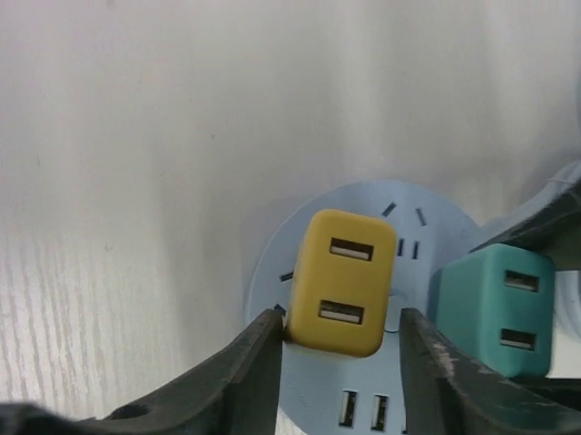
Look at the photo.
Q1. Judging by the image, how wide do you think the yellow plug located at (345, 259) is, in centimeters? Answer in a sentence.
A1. For the yellow plug located at (345, 259), the width is 3 cm.

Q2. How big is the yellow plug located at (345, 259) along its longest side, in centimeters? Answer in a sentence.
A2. The real-world length of the yellow plug located at (345, 259) comes to approximately 4 cm.

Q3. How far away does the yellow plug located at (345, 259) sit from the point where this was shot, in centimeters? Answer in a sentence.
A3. The distance between the lens and the yellow plug located at (345, 259) is 13 cm.

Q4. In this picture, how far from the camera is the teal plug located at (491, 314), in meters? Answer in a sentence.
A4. From where the picture was taken, the teal plug located at (491, 314) is about 0.14 m away.

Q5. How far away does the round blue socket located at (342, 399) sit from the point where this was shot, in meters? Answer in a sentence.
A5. Along the camera's viewing axis, the round blue socket located at (342, 399) is 0.17 m out.

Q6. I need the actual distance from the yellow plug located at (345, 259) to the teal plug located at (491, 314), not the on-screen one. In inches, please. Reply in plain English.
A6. Straight-line distance, the yellow plug located at (345, 259) to the teal plug located at (491, 314): 2 in.

